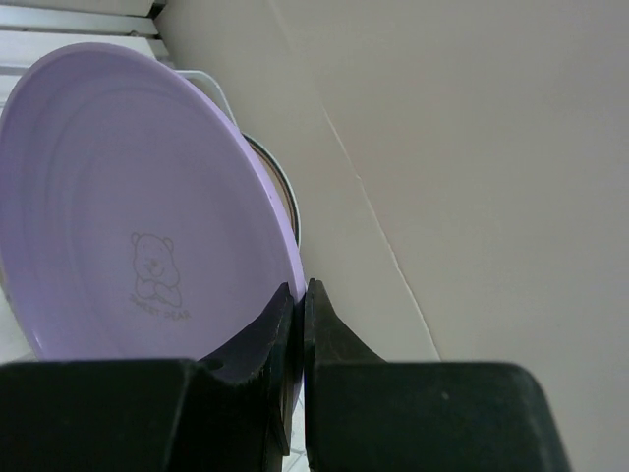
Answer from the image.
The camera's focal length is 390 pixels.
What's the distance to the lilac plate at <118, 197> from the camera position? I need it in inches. Approx. 7.4 inches.
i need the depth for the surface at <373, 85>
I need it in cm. Approx. 38.8 centimetres.
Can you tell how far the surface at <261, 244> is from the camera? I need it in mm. Approx. 156 millimetres.
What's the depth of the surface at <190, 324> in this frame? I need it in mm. Approx. 188 millimetres.
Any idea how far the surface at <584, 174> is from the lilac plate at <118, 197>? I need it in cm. Approx. 34.2 centimetres.
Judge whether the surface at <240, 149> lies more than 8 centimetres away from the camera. Yes.
